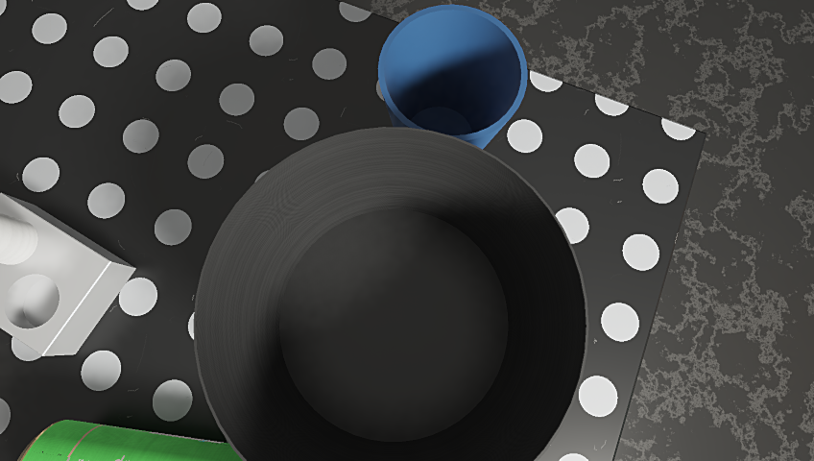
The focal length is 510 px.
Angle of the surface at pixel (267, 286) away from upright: 7°
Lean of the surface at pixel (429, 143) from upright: 2°
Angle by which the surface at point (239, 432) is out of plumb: 2°
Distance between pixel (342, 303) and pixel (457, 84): 149mm
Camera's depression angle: 78°
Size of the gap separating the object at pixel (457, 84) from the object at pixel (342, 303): 5mm
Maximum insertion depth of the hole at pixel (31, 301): 15mm
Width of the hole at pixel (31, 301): 30mm
